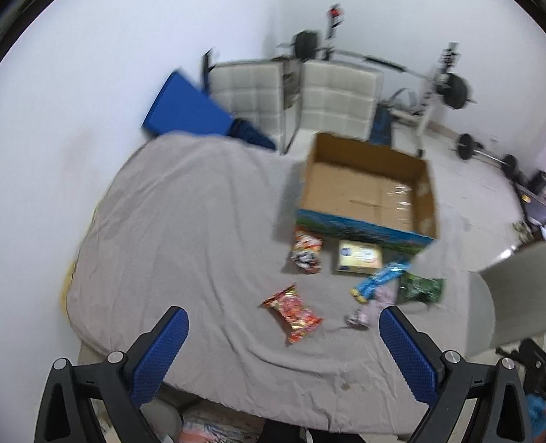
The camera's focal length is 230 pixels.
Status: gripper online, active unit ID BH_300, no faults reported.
Query: the wrinkled grey cloth at <191, 225> further from lens than the red-orange snack bag at <293, 315>
Result: yes
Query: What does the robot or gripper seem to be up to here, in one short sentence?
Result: It seems to be set up for picking up the small packets, perhaps to put them into the open box.
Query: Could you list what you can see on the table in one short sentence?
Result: On a grey cloth there are an open brown and blue box, several small colourful packets, and a pair of gripper fingers in front.
Query: In three-dimensional space, how far apart are the point at <369, 238> and the wrinkled grey cloth at <191, 225>?
Result: 45.0cm
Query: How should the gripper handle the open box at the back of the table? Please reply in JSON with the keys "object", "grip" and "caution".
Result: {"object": "open box", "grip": "pinch one of the upright side walls", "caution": "use gentle force so the wall does not bend or crush"}
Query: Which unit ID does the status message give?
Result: BH_300
Query: At what distance from the camera does the point at <206, 318> appear?
Result: 46.7cm
Query: Could you figure out which of the point at <199, 53> and the point at <369, 238> is farther away?
Result: the point at <199, 53>
